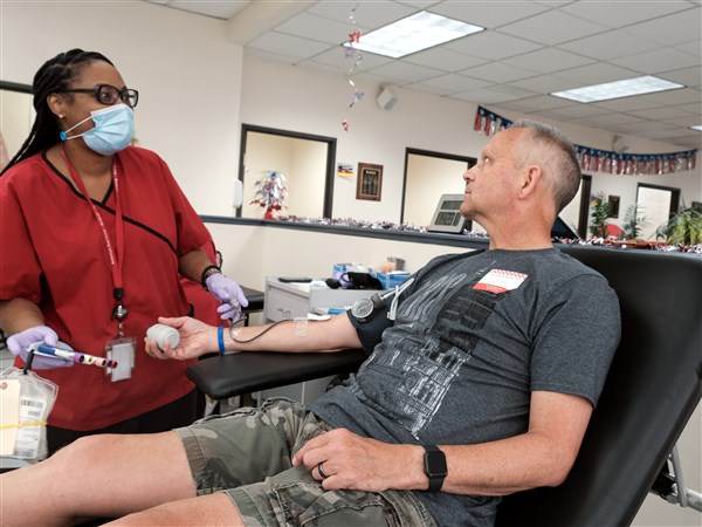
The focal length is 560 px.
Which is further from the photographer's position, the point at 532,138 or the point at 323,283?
the point at 323,283

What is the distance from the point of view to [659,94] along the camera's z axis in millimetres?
5773

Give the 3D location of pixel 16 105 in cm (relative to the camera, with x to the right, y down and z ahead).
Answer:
(-270, -127, 450)

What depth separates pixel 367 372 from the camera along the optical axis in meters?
1.14

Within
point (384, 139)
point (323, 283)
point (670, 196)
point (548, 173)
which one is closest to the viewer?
point (548, 173)

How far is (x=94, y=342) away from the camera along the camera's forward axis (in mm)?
1267

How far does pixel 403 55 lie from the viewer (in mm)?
5109

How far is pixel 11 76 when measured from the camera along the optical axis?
402cm

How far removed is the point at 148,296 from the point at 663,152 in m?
8.96

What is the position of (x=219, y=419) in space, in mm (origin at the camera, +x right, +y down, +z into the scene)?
(-261, 310, 1104)

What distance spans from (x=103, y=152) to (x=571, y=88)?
5.53 m

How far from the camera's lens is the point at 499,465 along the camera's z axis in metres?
0.88

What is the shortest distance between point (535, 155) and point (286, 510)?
0.89 m

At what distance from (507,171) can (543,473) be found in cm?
65

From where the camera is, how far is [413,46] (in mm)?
4863

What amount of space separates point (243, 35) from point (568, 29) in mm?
2559

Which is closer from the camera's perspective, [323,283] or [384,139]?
[323,283]

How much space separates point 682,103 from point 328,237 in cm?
481

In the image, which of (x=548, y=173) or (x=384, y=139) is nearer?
(x=548, y=173)

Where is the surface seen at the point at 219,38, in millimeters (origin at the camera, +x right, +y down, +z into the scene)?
(-1130, -1934, 4781)

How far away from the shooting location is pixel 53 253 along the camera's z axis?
3.99ft

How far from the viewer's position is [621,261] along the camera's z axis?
110cm

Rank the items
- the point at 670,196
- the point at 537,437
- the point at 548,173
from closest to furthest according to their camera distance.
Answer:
the point at 537,437 → the point at 548,173 → the point at 670,196
